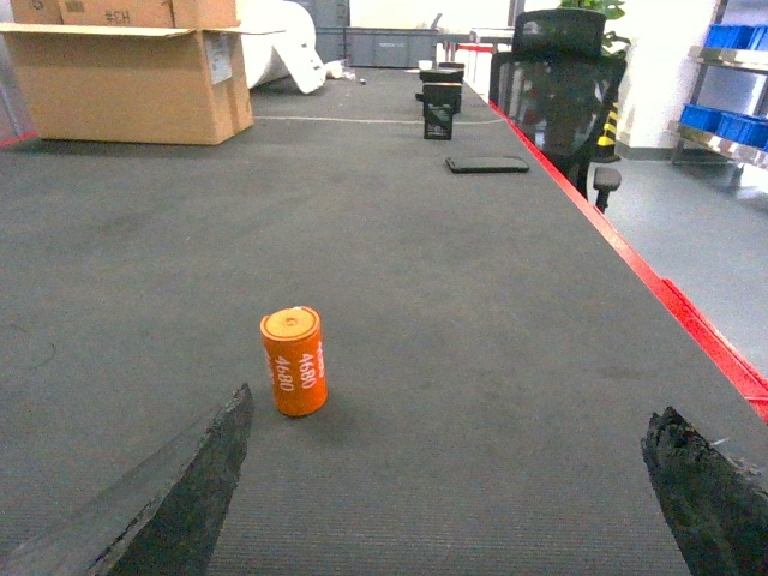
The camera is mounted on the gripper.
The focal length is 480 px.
From the camera's viewpoint, the closer of the red strip and the orange cap is the orange cap.
The object referred to as the orange cap is roughly 8.8cm long.
The estimated width of the orange cap is 4.1cm.
